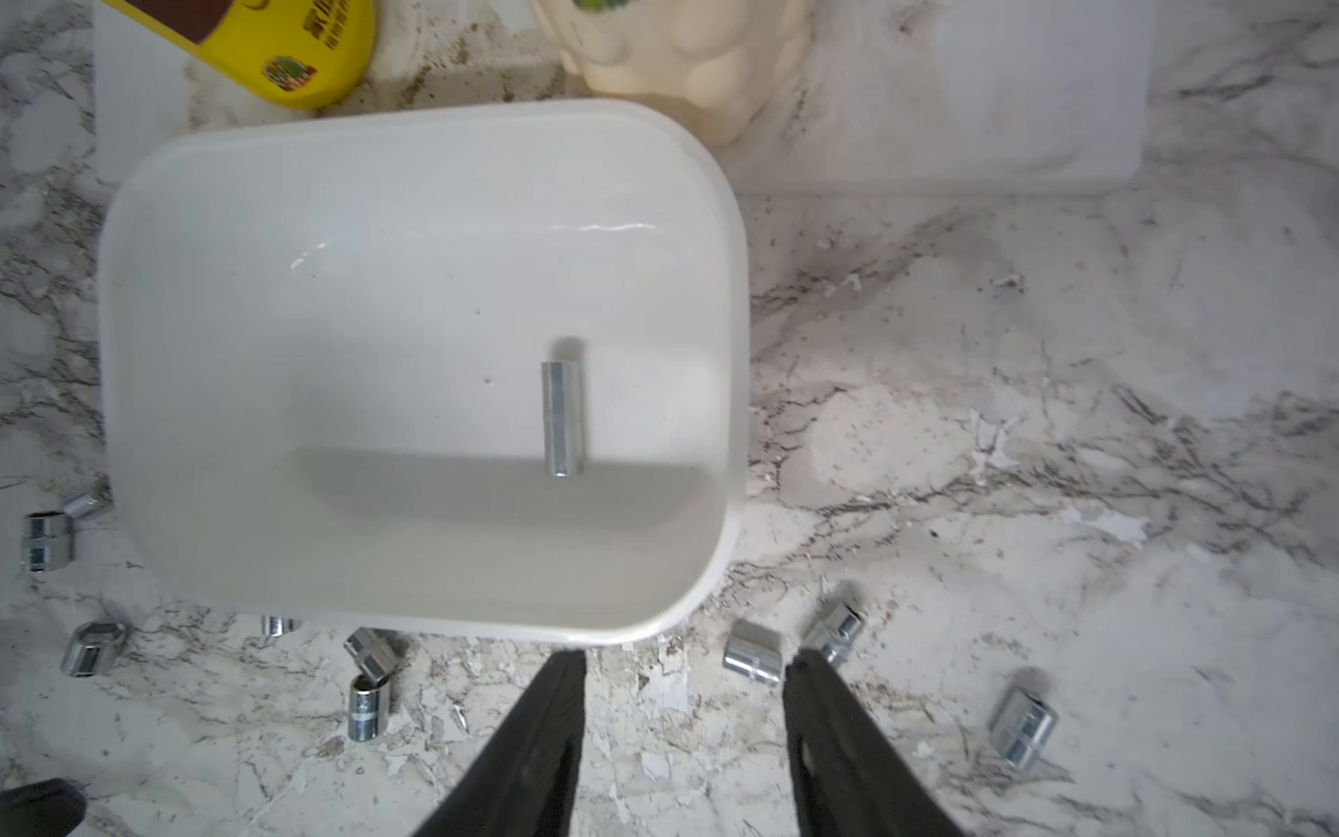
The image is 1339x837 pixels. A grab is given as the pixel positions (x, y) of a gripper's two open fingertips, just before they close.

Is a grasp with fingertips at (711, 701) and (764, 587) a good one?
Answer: No

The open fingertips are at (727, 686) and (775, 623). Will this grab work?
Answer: Yes

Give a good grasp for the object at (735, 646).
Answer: [[737, 688], [759, 614]]

